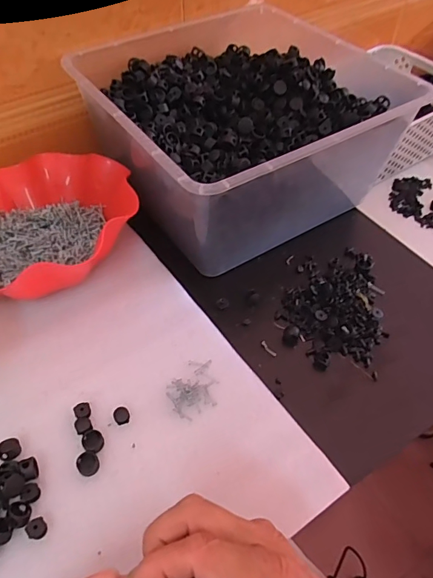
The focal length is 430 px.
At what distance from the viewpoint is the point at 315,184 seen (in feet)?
1.530

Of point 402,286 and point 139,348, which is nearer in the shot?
point 139,348

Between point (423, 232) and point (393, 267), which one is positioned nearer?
point (393, 267)

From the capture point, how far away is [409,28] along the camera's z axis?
918mm

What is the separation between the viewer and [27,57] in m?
0.495

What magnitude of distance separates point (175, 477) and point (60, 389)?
0.430 feet

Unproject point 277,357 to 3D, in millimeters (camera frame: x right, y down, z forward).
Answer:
(59, 66, 417)

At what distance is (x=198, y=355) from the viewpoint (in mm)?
401

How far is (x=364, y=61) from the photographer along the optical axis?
523 mm

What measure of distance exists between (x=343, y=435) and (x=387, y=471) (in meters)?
0.904

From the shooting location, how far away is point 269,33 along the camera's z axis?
615 millimetres

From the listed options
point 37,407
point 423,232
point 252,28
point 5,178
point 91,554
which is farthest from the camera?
point 423,232

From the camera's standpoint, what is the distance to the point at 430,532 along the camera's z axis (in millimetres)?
1047

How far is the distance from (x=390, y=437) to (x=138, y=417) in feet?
0.708

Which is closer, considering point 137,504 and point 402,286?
point 137,504

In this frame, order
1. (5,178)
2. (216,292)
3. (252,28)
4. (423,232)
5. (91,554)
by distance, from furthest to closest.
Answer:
(423,232) > (252,28) > (5,178) > (216,292) > (91,554)

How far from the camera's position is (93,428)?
354mm

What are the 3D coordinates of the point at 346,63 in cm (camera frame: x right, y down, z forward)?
(15.6, -27.0, 54.4)

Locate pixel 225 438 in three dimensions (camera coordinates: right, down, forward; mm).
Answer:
(7, 123, 351)

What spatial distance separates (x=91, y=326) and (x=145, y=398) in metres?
0.098

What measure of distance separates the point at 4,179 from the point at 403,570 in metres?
1.151

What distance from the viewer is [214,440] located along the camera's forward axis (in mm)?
351

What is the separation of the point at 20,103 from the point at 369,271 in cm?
45.3
